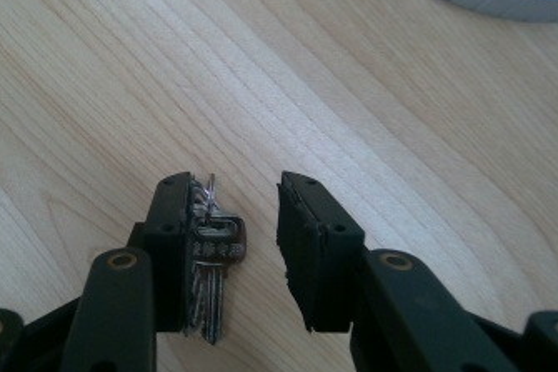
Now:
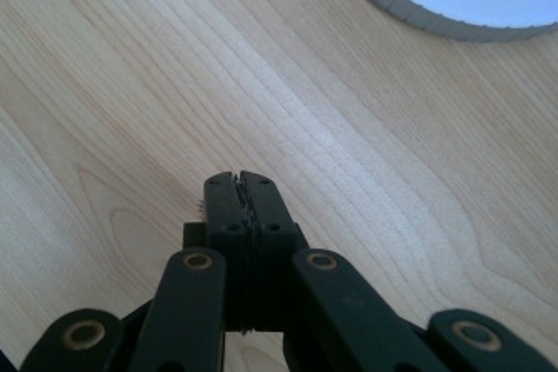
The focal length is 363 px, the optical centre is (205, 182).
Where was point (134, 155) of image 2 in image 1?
[116, 179]
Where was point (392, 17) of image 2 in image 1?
out of view
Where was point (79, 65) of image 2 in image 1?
[45, 69]
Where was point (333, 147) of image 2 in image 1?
[369, 159]
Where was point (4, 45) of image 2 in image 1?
out of view
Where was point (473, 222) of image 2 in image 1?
[555, 249]
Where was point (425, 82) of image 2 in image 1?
[479, 74]
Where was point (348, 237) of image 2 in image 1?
hidden
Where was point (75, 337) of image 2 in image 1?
on the gripper
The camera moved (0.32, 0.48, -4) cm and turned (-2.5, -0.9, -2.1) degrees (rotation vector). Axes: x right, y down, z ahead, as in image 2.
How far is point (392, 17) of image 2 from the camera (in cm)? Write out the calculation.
In image 1: out of view, so can't triangulate
Depth by eye ≈ 18.1 cm
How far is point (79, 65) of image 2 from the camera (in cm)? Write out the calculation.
In image 1: (45, 69)
Lens distortion: small
Without the rotation = (45, 69) rotated by (2.5, 0.9, 2.1) degrees = (54, 46)
Disparity in x = 54 − 79 = -25 px
Pixels from centre = 54 − 205 = -151 px
Depth = (focal length × move right − pixels from centre × move ahead) / disparity = (363 × 0.32 − (-151) × (-4)) / (-25) = (116.16 − 604) / (-25) = -487.84 / (-25) = 19.5 cm
